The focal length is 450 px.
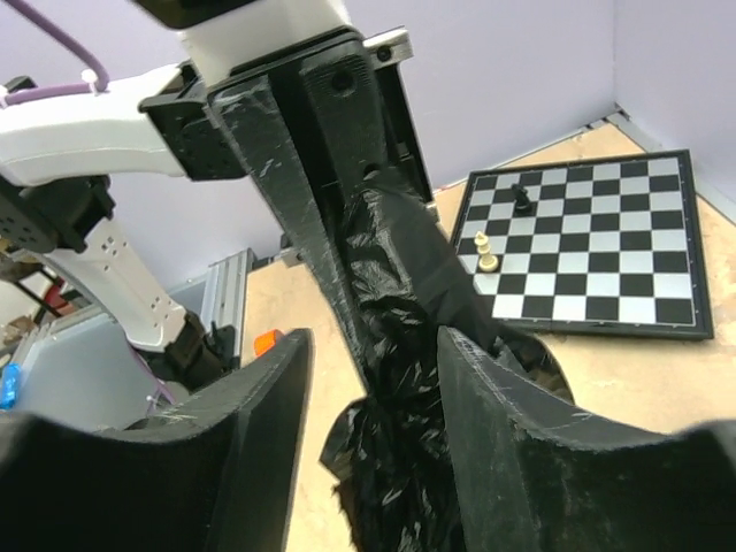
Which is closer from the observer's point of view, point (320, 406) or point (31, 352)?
point (320, 406)

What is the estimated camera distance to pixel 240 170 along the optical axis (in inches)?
10.87

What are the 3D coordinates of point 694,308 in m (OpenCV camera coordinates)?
(0.340, 0.028, 0.480)

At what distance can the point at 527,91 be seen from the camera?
0.767m

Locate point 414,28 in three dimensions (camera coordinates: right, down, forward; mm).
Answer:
(56, -382, 672)

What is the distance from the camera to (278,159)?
158mm

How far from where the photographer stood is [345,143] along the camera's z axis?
0.156 m

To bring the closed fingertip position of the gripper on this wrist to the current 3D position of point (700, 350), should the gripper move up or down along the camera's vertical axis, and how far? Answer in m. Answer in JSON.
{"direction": "down", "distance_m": 0.053}

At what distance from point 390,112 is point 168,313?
1.584 feet

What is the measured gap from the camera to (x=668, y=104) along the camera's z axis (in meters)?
0.654

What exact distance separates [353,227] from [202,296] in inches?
30.96

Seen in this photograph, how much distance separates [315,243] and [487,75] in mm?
691

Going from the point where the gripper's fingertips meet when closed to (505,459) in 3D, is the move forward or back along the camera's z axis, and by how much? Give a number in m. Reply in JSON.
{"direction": "back", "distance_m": 0.076}

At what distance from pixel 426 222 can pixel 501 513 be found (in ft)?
0.359

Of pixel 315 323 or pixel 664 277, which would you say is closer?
pixel 664 277

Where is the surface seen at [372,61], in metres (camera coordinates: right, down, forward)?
(-0.002, -0.080, 0.163)

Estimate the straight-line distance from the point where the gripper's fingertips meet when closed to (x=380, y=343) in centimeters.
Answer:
1.0

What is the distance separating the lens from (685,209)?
564mm

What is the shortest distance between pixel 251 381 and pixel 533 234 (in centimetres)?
59.7

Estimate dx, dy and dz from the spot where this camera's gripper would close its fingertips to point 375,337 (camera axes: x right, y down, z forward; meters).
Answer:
(0.001, 0.001, 0.009)

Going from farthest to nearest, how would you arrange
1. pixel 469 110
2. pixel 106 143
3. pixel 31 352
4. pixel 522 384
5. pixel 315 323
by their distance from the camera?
1. pixel 31 352
2. pixel 469 110
3. pixel 315 323
4. pixel 106 143
5. pixel 522 384

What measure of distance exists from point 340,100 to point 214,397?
10.6 centimetres

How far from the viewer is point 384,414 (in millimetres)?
158

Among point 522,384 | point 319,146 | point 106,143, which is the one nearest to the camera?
point 522,384

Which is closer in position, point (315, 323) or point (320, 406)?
point (320, 406)

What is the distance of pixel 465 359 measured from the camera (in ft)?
0.362

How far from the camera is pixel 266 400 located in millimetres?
92
